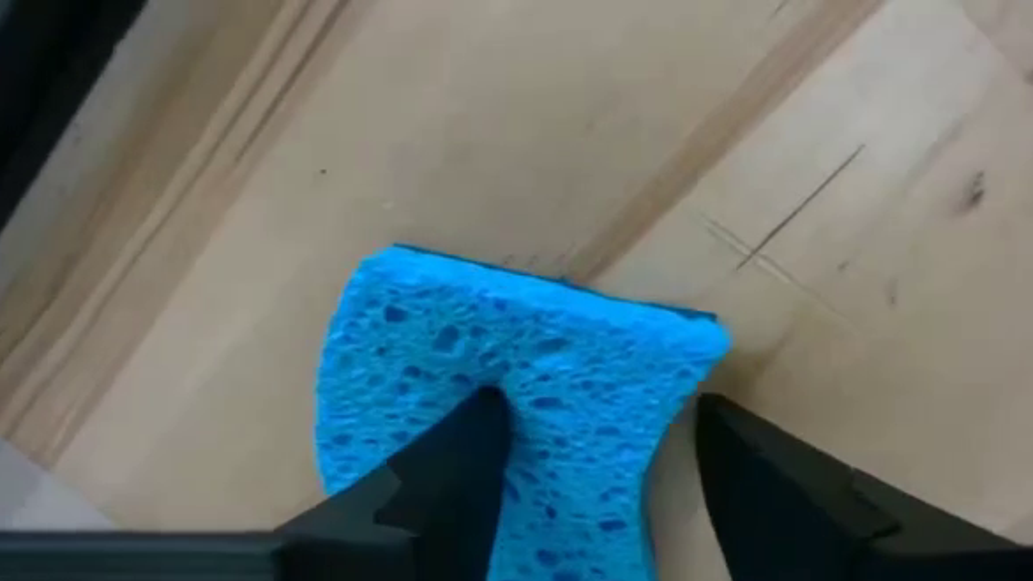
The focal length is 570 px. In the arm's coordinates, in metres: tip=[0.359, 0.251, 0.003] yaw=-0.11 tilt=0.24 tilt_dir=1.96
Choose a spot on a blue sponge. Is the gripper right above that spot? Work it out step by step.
Blue sponge: pixel (512, 433)
Where the gripper would land: (613, 422)
Offset right in the image ≈ -0.016 m
Offset up in the image ≈ 0.003 m
Image right, in the arm's axes = (cos(yaw), sin(yaw)) = (cos(-0.11), sin(-0.11)) = (0.994, -0.110)
Image up, in the arm's axes = (-sin(yaw), cos(yaw)) = (0.110, 0.994)
Move = offset right × image right + offset up × image up = -0.016 × (0.994, -0.110) + 0.003 × (0.110, 0.994) = (-0.016, 0.005) m
New position = tip + move = (0.359, 0.251) + (-0.016, 0.005) = (0.343, 0.256) m
Length of the move = √((-0.016)² + 0.005²) = 0.017 m
Lined up (within 0.02 m)? 0.017 < 0.02, so yes
